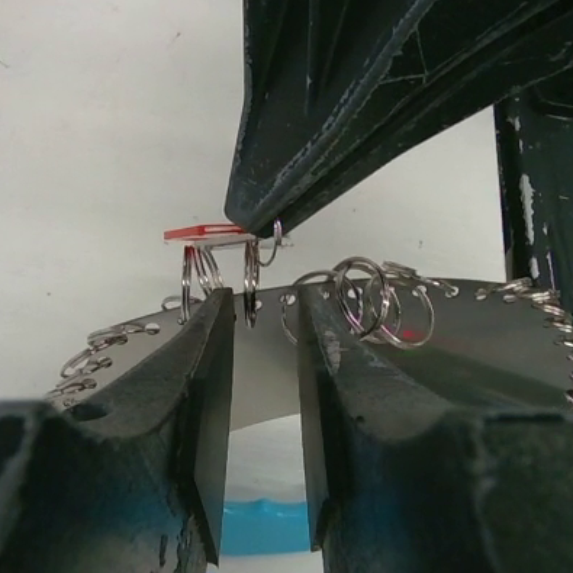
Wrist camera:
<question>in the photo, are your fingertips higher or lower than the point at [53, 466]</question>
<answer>Higher</answer>
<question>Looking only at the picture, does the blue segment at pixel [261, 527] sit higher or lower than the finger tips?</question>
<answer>Lower</answer>
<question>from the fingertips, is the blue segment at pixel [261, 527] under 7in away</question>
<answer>Yes</answer>
